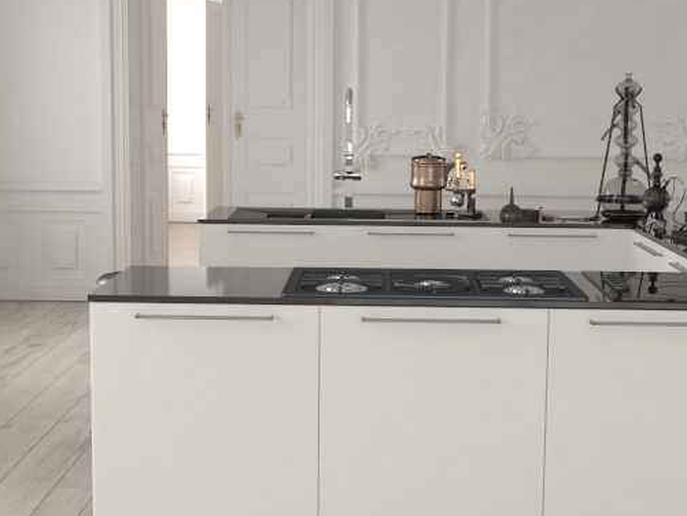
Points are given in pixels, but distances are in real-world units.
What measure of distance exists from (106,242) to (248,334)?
516 centimetres

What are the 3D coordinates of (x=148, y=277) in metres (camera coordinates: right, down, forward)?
(-0.58, 0.06, 3.62)

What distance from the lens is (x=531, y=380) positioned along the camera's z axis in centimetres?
329

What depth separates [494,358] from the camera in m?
3.29

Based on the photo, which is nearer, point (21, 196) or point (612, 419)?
point (612, 419)

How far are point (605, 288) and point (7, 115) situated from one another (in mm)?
5750

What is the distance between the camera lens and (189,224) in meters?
13.4

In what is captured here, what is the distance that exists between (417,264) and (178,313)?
216cm

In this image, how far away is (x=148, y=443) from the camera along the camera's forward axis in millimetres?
3347

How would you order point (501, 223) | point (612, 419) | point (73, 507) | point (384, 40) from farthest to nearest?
point (384, 40)
point (501, 223)
point (73, 507)
point (612, 419)

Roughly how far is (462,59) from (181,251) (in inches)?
155

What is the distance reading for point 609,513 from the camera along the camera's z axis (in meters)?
3.34

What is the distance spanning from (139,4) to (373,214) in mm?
3669

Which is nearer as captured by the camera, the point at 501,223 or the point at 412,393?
the point at 412,393

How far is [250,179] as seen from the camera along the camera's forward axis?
8791mm

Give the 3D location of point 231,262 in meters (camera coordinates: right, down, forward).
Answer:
(-0.50, 0.02, 5.34)

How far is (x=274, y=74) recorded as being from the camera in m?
8.68

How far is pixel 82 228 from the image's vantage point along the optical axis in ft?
27.2

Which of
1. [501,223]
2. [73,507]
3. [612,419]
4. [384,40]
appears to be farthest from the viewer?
[384,40]

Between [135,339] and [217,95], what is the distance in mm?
9952

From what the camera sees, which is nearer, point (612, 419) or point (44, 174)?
point (612, 419)

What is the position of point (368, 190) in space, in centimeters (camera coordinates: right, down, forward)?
(17, -46, 819)

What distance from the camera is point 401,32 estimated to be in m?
8.07
